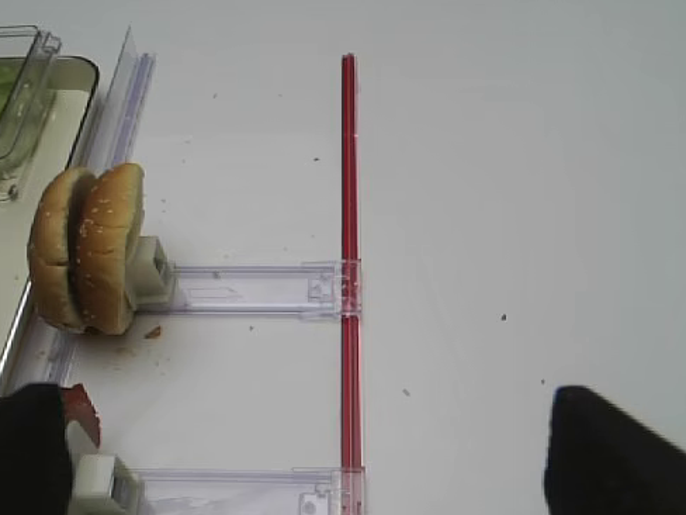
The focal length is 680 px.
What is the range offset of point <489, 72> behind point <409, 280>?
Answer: About 11.7 cm
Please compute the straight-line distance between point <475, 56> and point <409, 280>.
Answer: About 22.5 cm
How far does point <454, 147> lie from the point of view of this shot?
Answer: About 48.7 cm
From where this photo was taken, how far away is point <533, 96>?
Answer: About 51.8 cm
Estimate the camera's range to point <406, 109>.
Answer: About 51.2 cm
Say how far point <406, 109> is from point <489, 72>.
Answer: About 7.7 cm
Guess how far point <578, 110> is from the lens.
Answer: About 50.8 cm
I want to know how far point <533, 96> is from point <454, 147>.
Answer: About 8.1 cm
